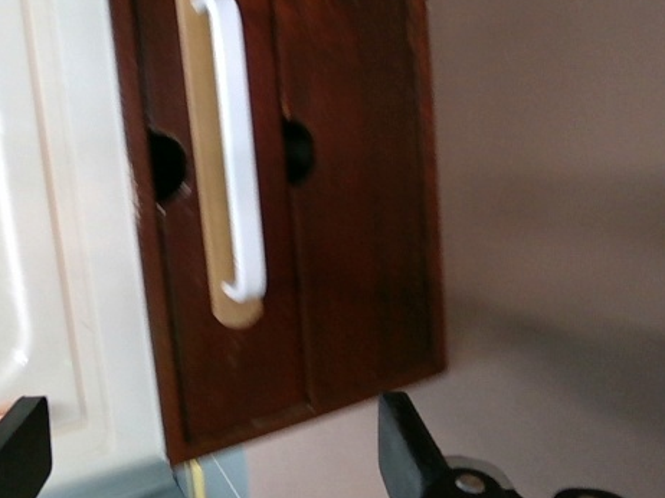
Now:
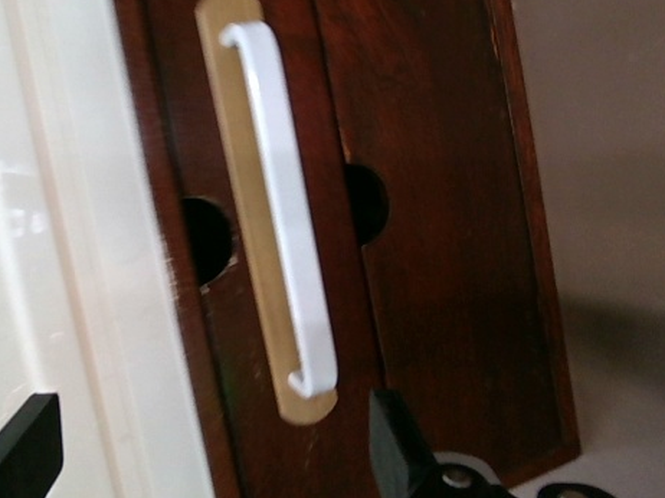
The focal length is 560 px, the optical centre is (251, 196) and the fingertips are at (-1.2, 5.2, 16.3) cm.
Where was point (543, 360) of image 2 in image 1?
[424, 294]
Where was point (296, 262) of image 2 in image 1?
[240, 189]
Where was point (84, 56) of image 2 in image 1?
[76, 4]
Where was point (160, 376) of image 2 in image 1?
[118, 278]
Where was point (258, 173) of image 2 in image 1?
[215, 118]
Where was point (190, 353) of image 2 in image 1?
[145, 261]
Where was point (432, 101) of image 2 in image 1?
[357, 76]
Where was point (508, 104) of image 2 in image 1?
[416, 85]
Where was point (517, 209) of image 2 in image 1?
[416, 171]
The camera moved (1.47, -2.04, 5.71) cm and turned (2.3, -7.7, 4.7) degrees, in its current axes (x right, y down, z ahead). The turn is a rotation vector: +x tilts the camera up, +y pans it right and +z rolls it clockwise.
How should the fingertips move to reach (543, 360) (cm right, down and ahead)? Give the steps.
In image 1: (424, 294)
Lens distortion: small
Corrected for the turn = (424, 294) rotated by (-2.3, 7.7, -4.7) degrees = (521, 305)
Shift in y = 305 - 360 = -55 px
Pixels from centre = 305 - 196 = 109 px
Depth = (focal length * move down - pixels from centre * move ahead) / shift = (560 * (-2.04) - 109 * 5.71) / (-55) = (-1142.4 - 622.39) / (-55) = -1764.79 / (-55) = 32.1 cm
Right of the camera ~ 16.9 cm
Down from the camera ~ 9.5 cm
Offset = (right, down, depth) - fingertips = (16.9, 9.5, 32.1) - (-1.2, 5.2, 16.3) = (18.1, 4.3, 15.8) cm
Between the fingers? no
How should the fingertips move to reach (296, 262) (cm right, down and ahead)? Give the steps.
In image 1: (240, 189)
Lens distortion: small
Corrected for the turn = (240, 189) rotated by (-2.3, 7.7, -4.7) degrees = (316, 209)
Shift in y = 209 - 262 = -53 px
Pixels from centre = 209 - 196 = 13 px
Depth = (focal length * move down - pixels from centre * move ahead) / shift = (560 * (-2.04) - 13 * 5.71) / (-53) = (-1142.4 - 74.23) / (-53) = -1216.63 / (-53) = 23.0 cm
Right of the camera = (x - centre x) * depth / focal length = (296 - 251) * 23.0 / 560 = 1.8 cm
Down from the camera = (y - centre y) * depth / focal length = (262 - 196) * 23.0 / 560 = 2.7 cm
Offset = (right, down, depth) - fingertips = (1.8, 2.7, 23.0) - (-1.2, 5.2, 16.3) = (3.0, -2.5, 6.7) cm
Between the fingers? no
